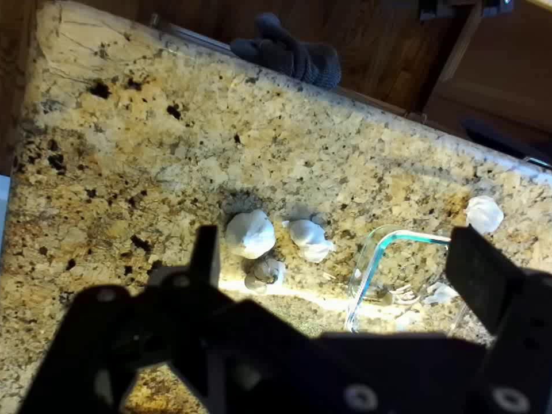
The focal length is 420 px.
the point at (x=30, y=89) further from lens than the point at (x=188, y=179)
Return a boolean. Answer: false
Find the depth of the granite worktop located at (x=196, y=160). Report lengths in metres. Answer: 0.489 m
Give the depth of the point at (x=91, y=220) relative to the camera. Report lengths in metres. Answer: 0.494 m
The point at (x=480, y=348) vs the point at (x=141, y=103): is the first one nearer the camera? Return a boolean. Answer: true
What's nearer the camera in this picture, the point at (x=484, y=220) or the point at (x=72, y=211)? Answer: the point at (x=72, y=211)
Estimate, in the real 3D scene, the distance from the point at (x=484, y=220) to the granite worktop located at (x=196, y=160). Report lengths in metres. Answer: 0.404 m
Can you estimate how far the point at (x=72, y=211) is from the point at (x=480, y=348) (metres)? Answer: 0.483 m
I need the actual distance from the point at (x=30, y=89) to the point at (x=91, y=220), not the on-screen one. Report lengths in metres. Answer: 0.158 m
